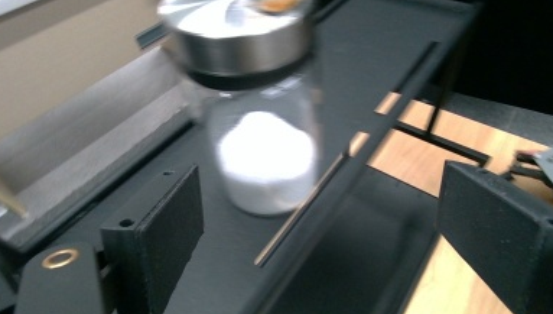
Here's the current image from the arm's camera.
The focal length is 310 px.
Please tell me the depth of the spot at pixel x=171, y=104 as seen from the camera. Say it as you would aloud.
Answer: One hundred eighty-two centimetres
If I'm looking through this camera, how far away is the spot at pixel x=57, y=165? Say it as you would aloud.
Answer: One hundred fifty-nine centimetres
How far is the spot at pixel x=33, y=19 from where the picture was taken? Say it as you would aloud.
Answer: One hundred thirteen centimetres
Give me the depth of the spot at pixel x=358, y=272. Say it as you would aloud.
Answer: Forty-eight centimetres
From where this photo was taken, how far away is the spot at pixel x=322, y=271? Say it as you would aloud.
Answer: Forty-eight centimetres
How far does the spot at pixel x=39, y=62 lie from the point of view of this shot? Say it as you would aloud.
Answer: One hundred twenty centimetres
